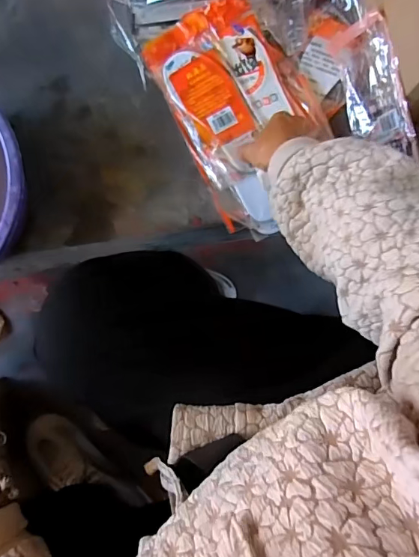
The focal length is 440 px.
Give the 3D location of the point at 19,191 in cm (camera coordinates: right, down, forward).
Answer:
(-21.8, -10.1, 49.3)

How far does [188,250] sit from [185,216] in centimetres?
13.8

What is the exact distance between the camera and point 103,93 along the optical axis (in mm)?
599

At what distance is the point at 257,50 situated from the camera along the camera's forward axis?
1.854ft

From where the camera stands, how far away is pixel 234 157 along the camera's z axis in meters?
0.557

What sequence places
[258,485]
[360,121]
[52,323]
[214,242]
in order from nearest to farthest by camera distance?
[258,485], [52,323], [360,121], [214,242]

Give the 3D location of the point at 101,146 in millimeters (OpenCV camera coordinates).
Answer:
(-147, -180, 587)

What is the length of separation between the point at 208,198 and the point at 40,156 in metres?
0.238

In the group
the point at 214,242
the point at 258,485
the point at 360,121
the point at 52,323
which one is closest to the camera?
the point at 258,485

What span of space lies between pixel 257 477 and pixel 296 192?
0.260m

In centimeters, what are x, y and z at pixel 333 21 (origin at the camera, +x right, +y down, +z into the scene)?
(16.1, -33.8, 57.9)

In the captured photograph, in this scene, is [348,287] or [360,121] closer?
[348,287]

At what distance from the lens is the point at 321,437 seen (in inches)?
8.32

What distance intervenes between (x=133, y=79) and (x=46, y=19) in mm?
155

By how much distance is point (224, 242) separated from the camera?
71.6cm

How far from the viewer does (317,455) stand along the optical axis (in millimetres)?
202

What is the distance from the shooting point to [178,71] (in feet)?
1.864

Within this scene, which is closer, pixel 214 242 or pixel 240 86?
pixel 240 86

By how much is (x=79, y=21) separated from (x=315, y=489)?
65.2 centimetres

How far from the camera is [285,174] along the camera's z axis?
0.401 meters

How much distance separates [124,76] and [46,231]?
0.781 ft

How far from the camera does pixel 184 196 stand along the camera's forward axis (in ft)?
1.911

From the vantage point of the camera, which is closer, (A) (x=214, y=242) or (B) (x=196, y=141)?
(B) (x=196, y=141)
